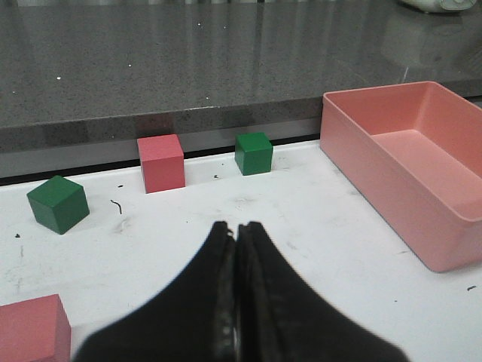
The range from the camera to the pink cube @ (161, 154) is 53cm.
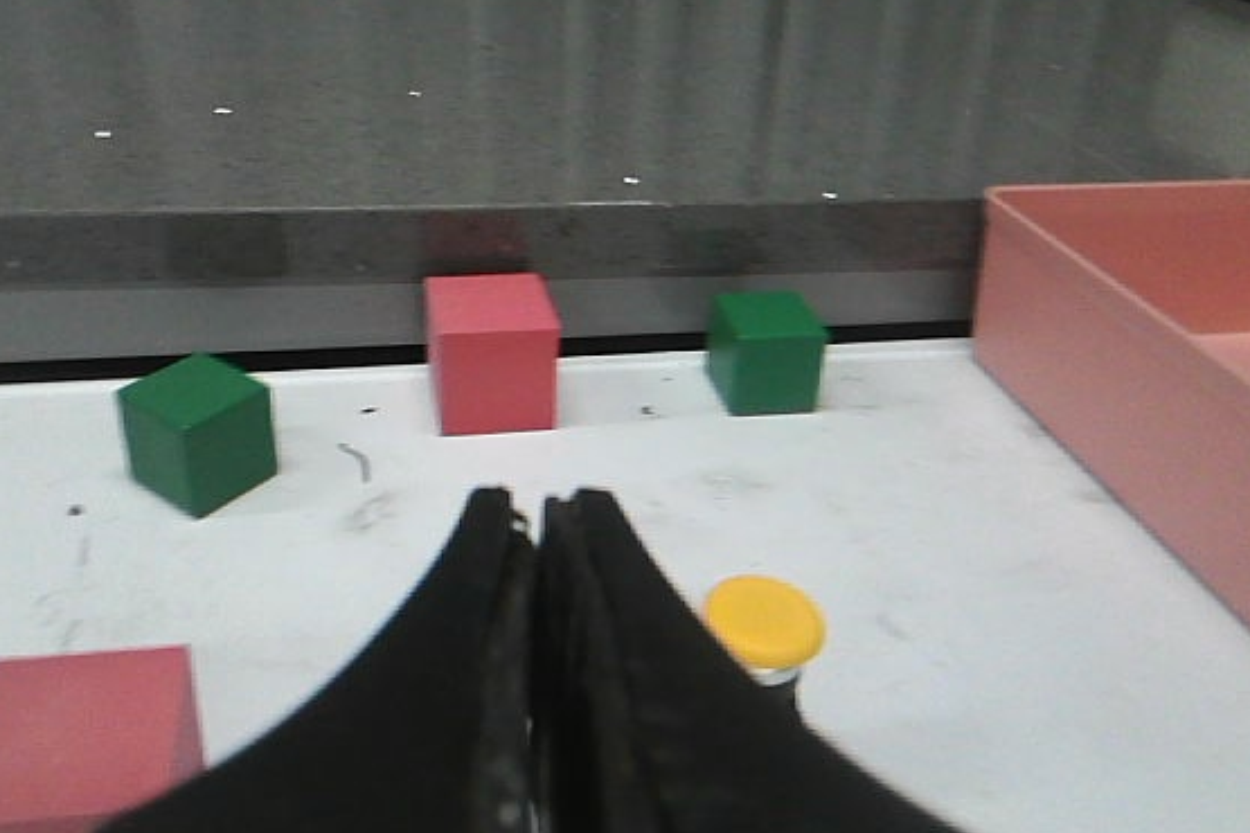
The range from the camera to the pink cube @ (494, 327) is 53cm.
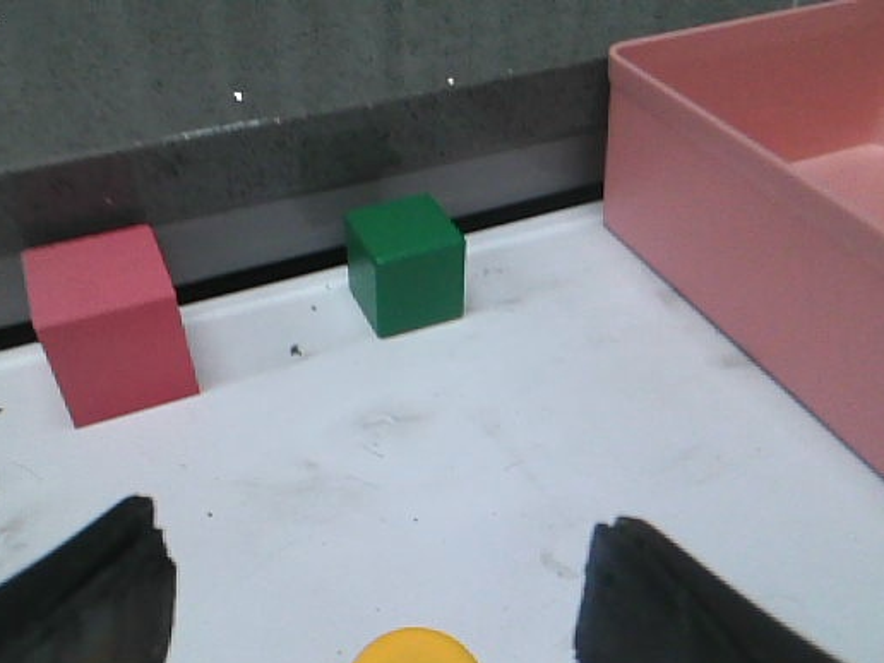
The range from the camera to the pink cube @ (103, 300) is 36cm.
